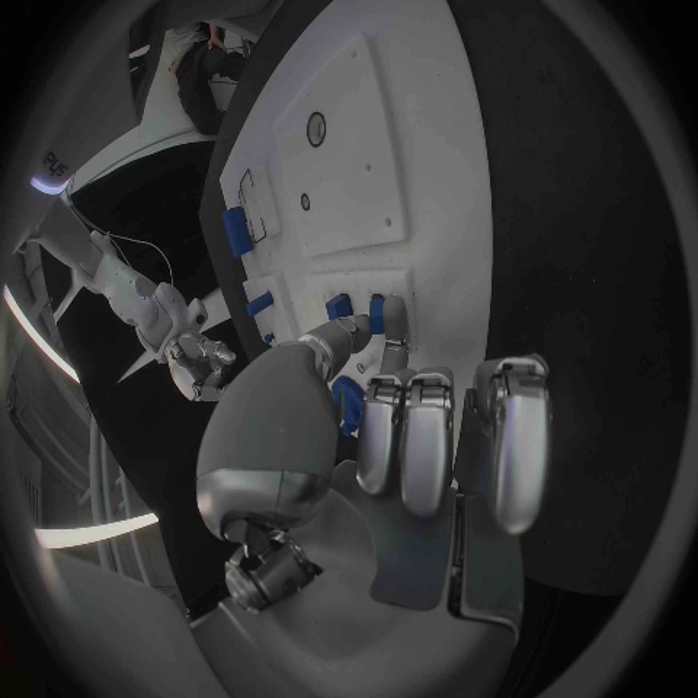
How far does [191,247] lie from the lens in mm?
1097

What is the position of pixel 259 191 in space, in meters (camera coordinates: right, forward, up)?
(-0.101, 0.178, 0.139)

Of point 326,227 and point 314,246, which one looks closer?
point 326,227

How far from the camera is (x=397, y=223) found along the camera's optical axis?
0.355 feet

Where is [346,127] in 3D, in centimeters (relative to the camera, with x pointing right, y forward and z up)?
(-0.4, 9.7, 11.5)

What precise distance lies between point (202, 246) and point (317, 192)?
1578 millimetres

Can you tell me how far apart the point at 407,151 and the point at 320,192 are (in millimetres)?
73

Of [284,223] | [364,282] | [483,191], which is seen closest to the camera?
[483,191]

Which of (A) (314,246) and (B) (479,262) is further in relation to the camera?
(A) (314,246)

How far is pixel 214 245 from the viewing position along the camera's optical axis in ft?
1.500

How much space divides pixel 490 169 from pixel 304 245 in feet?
0.519

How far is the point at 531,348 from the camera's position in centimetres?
9.1

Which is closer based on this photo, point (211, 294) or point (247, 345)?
point (247, 345)

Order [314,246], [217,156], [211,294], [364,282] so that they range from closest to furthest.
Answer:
[364,282] < [314,246] < [217,156] < [211,294]

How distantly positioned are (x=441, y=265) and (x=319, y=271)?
12.2 cm

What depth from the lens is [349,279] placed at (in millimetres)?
157

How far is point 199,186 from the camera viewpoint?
0.987 meters

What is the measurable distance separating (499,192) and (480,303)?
5.1cm

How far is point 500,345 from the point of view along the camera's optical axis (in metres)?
0.105

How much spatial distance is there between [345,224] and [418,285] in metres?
0.063

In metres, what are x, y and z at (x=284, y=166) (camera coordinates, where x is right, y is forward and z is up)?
(-0.062, 0.147, 0.135)

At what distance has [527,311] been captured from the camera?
0.087 m

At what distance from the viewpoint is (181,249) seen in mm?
1041
